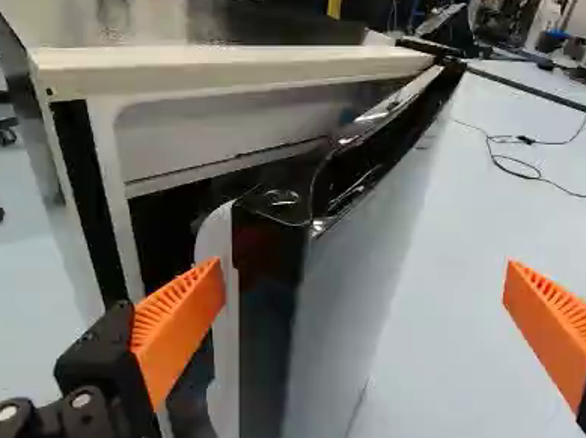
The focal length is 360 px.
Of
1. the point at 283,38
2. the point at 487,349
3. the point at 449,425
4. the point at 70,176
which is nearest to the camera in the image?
the point at 70,176

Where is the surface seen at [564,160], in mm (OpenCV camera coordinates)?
(1982, -418, 2281)

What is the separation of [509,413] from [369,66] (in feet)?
3.04

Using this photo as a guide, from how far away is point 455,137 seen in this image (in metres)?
2.37

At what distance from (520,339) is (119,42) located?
1.22m

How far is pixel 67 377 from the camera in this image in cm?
12.7

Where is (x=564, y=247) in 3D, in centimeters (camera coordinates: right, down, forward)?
(122.5, 14.2, 143.9)

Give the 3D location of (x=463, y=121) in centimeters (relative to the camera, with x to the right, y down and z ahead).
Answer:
(140.1, -80.3, 271.8)

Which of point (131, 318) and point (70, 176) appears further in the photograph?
point (70, 176)

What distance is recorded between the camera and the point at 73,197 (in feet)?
0.96

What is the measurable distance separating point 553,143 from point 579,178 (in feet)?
1.97

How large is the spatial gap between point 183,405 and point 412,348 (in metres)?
0.70

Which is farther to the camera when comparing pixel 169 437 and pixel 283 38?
pixel 169 437

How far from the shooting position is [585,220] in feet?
5.39

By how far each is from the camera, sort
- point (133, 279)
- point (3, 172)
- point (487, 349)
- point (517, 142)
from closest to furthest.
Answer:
point (133, 279) → point (487, 349) → point (3, 172) → point (517, 142)

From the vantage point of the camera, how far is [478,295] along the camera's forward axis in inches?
45.43

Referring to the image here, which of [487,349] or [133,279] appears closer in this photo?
[133,279]

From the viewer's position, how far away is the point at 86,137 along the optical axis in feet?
0.84

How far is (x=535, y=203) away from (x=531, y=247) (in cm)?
46.9

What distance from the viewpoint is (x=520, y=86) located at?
4.00 m

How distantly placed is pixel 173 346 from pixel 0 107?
2.42m

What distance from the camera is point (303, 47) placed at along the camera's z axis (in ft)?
1.25

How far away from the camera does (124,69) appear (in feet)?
0.84
